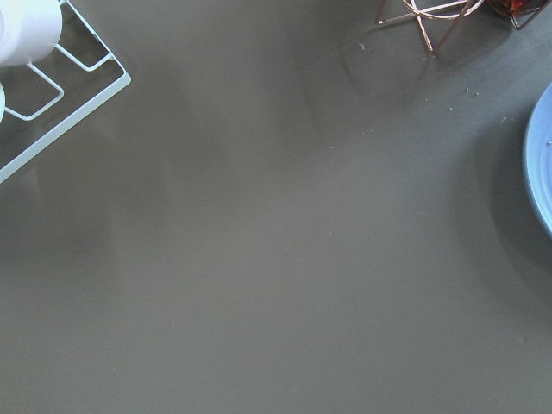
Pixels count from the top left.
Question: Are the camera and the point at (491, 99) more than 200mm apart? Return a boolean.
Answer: True

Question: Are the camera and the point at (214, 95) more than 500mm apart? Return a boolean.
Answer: False

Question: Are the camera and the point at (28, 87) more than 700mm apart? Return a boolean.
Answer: False

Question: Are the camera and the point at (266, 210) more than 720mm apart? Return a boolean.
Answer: False

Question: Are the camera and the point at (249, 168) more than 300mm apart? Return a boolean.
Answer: True

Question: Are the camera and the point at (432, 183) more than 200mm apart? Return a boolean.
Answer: True

